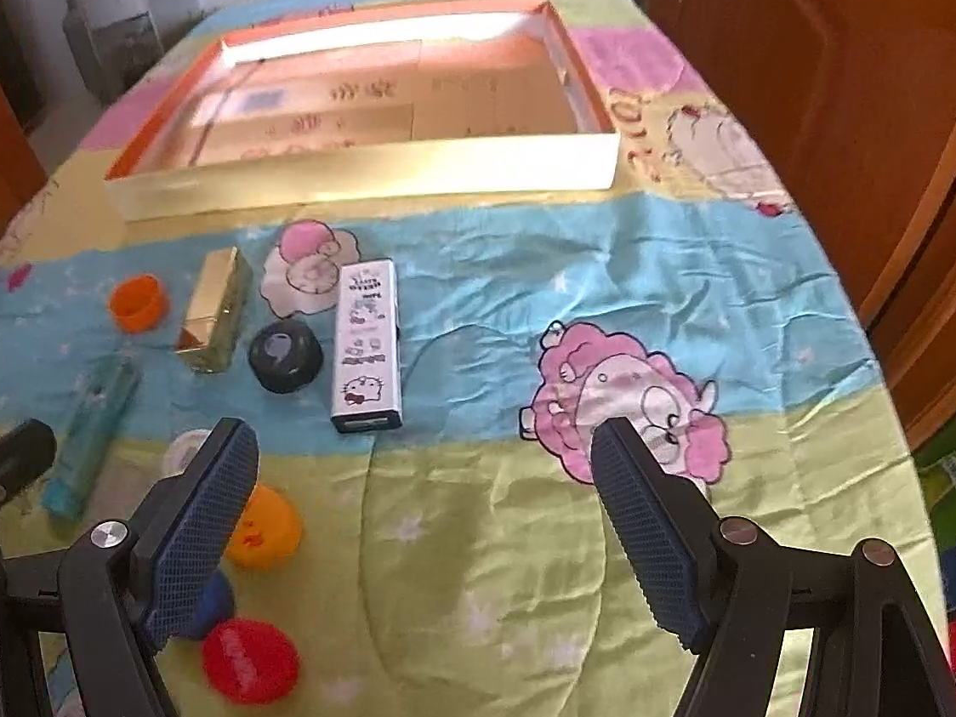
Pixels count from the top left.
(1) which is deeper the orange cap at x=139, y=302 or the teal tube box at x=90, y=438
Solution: The orange cap is further away.
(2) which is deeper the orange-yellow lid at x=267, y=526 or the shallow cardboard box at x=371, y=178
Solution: The shallow cardboard box is further away.
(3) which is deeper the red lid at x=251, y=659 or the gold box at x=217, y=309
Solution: The gold box is further away.
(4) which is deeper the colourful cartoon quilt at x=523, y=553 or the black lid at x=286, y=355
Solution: The black lid is further away.
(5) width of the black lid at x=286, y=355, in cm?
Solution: Around 2.9 centimeters, I'd say.
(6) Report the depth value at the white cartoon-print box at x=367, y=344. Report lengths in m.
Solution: Roughly 0.202 meters from the viewpoint.
